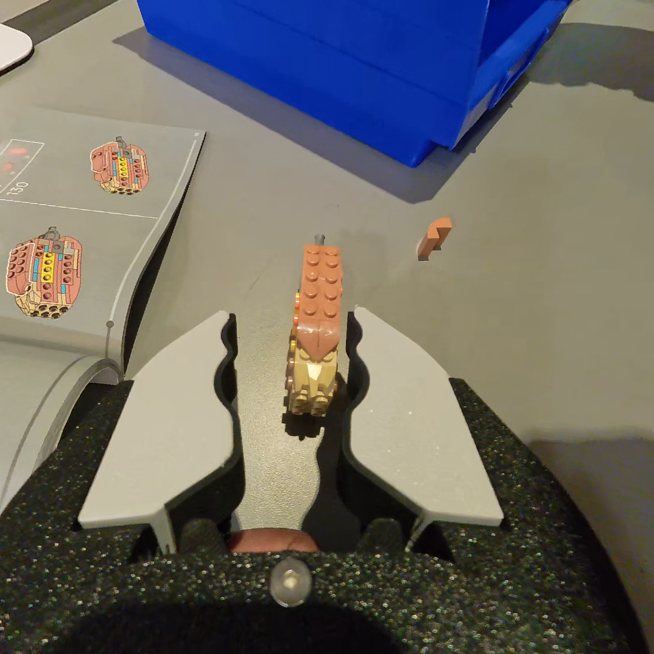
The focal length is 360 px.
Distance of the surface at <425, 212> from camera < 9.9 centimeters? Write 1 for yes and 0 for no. 0
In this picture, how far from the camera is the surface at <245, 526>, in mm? around 137 millimeters
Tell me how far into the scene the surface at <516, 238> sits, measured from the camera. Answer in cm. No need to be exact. around 24 centimeters
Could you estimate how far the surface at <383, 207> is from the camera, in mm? around 238 millimeters
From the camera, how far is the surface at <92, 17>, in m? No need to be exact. around 0.31 meters
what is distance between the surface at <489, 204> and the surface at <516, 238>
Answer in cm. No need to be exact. around 3 centimeters
